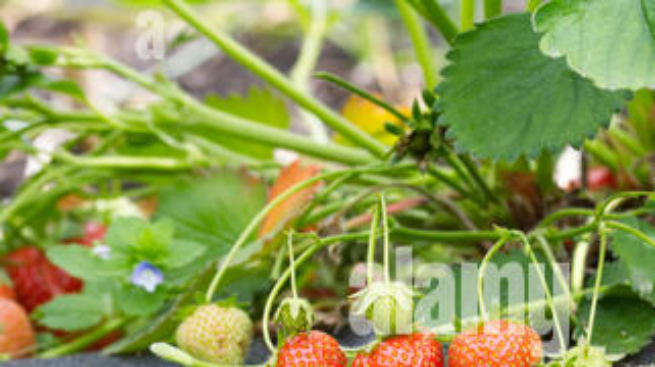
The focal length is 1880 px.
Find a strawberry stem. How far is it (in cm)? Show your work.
Position in the image: (264, 215)
Endpoints: (205, 298), (378, 166)
Size in the image = √((378 - 205)² + (298 - 166)²) = 218 px
Actual size ≈ 7.5 cm
Distance from the camera = focal length · actual size / size in the image = 1880 · 7.5 / 218 = 64.7 cm
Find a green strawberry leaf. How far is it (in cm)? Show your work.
Position in the image: (517, 94)
Endpoints: (443, 72), (607, 123)
Size in the image = √((607 - 443)² + (123 - 72)²) = 172 px
Actual size ≈ 5.7 cm
Distance from the camera = focal length · actual size / size in the image = 1880 · 5.7 / 172 = 62.3 cm
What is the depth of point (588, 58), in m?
0.565
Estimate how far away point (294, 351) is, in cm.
60.4
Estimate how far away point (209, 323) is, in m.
0.652
